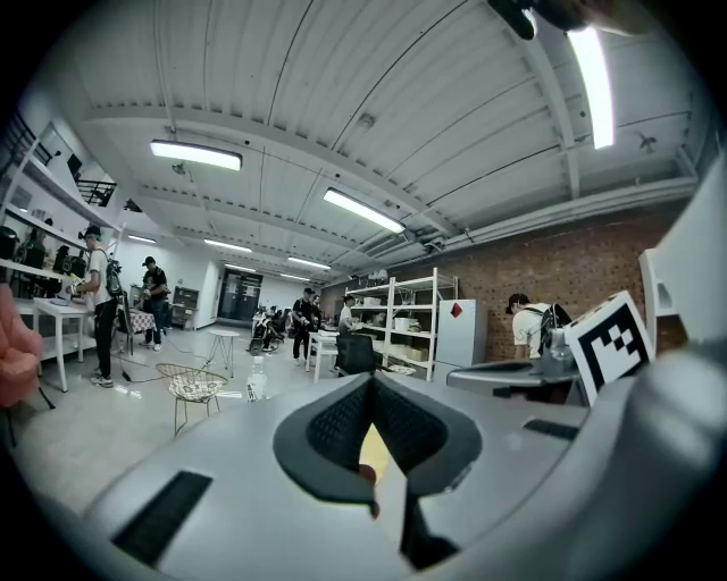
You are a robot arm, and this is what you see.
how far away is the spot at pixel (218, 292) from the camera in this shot Around 483.4cm.
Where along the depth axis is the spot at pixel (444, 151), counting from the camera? 143.5cm from the camera.
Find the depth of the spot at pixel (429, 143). Its depth is about 138.1cm.
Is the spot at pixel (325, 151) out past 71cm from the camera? Yep
